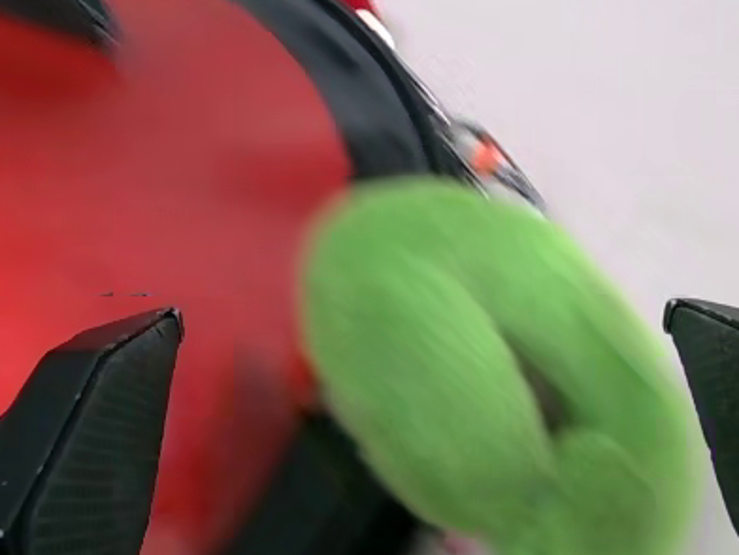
- Euclidean distance the green tag at <506, 382> to pixel <304, 108> (centimeters): 8.6
- the green tag at <506, 382> camera depth (centimeters): 11.0
- pixel <304, 108> depth (centimeters): 16.7
- camera-nearest of pixel <372, 335> and pixel <453, 114>: pixel <372, 335>
- pixel <300, 523> depth value (centimeters): 11.6
- pixel <300, 523> distance from pixel <489, 119> (centimeters): 12.4
